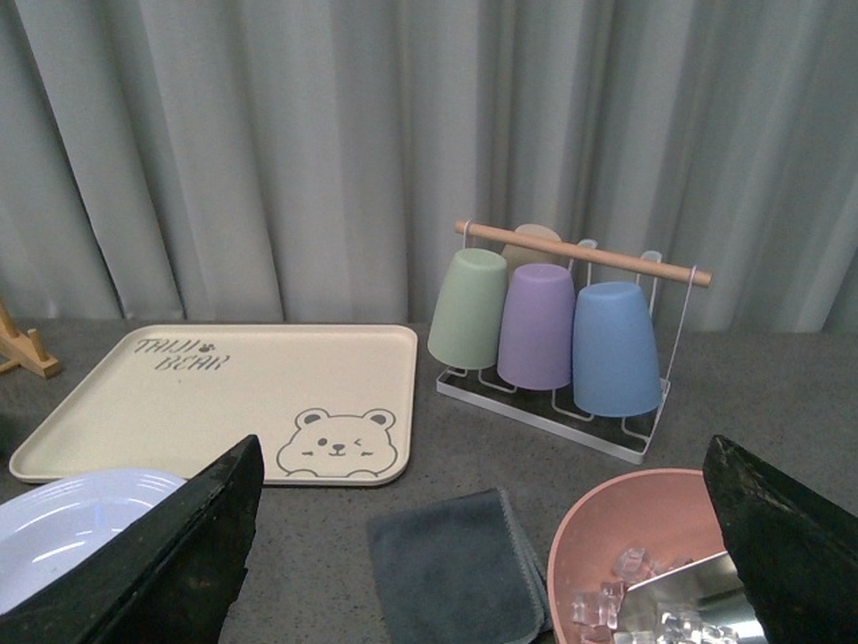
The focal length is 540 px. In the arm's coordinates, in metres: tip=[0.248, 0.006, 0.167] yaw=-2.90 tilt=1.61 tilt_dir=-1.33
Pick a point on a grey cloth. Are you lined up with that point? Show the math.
Grey cloth: pixel (457, 564)
Where the gripper would land if it went straight down: below the image
Offset right in the image ≈ 0.005 m
Offset up in the image ≈ 0.199 m
Image right, in the arm's axes = (cos(yaw), sin(yaw)) = (cos(-2.90), sin(-2.90)) = (-0.971, -0.239)
Image up, in the arm's axes = (-sin(yaw), cos(yaw)) = (0.239, -0.971)
Move = offset right × image right + offset up × image up = 0.005 × (-0.971, -0.239) + 0.199 × (0.239, -0.971) = (0.043, -0.194) m
Goal = tip + move = (0.248, 0.006) + (0.043, -0.194) = (0.291, -0.188) m
Length of the move = √(0.043² + (-0.194)²) = 0.199 m
Lined up (within 0.02 m)? 0.199 ≥ 0.02, so no
